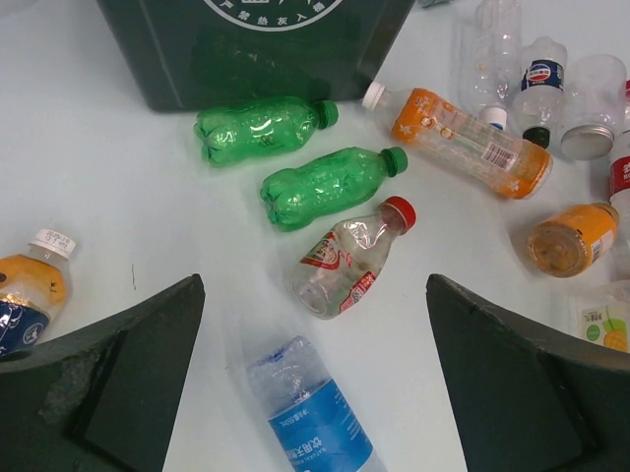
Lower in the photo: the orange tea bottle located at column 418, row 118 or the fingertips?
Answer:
The fingertips.
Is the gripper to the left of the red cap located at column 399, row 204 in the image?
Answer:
Yes.
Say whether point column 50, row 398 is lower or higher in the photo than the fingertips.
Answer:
Lower.
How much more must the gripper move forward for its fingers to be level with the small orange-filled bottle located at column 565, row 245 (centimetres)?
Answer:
16.0 centimetres.
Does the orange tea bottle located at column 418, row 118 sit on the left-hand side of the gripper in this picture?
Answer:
No.
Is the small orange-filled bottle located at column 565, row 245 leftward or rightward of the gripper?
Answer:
Right.
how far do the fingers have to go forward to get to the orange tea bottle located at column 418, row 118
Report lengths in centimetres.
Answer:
28.5 centimetres.
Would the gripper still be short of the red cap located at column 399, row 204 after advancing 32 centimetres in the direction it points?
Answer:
No.
